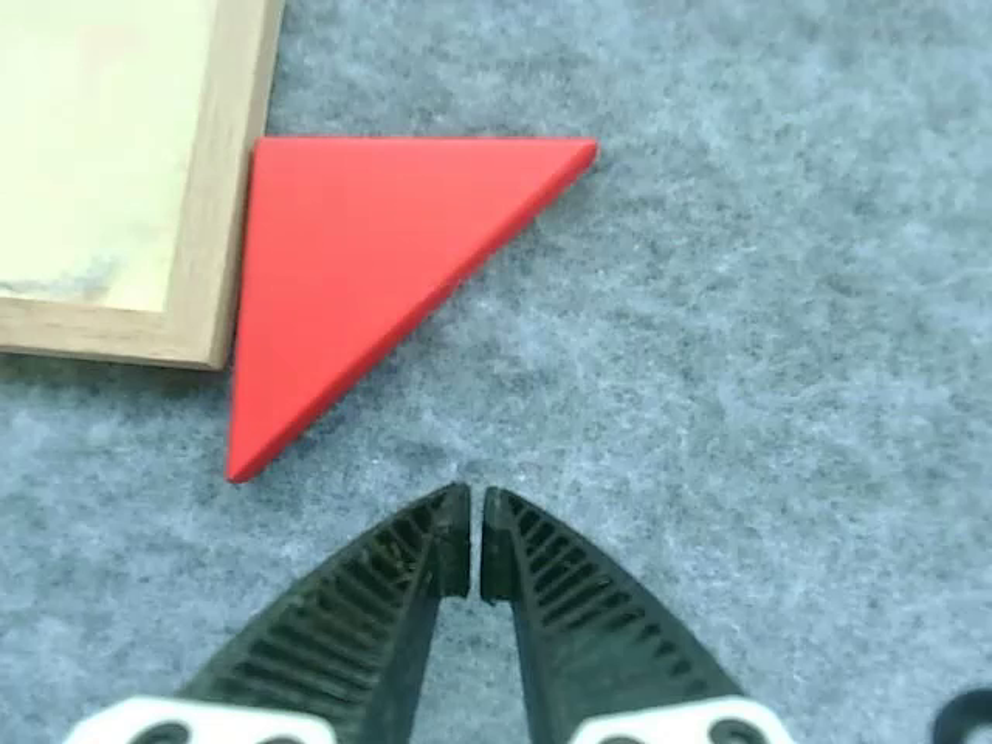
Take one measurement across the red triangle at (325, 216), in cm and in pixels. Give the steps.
True span ≈ 4.8 cm
Endpoints: (258, 144), (420, 319)
Apparent span = √((420 - 258)² + (319 - 144)²) = 238 px
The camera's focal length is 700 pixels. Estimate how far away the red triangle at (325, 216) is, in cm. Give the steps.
Distance from the camera = focal length × true span / apparent span = 700 × 4.8 / 238 = 14.1 cm
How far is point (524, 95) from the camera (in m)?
0.149
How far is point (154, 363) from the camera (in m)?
0.133
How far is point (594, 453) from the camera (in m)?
0.139
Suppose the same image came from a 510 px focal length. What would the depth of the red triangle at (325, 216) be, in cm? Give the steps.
Distance from the camera = focal length × true span / apparent span = 510 × 4.8 / 238 = 10.3 cm
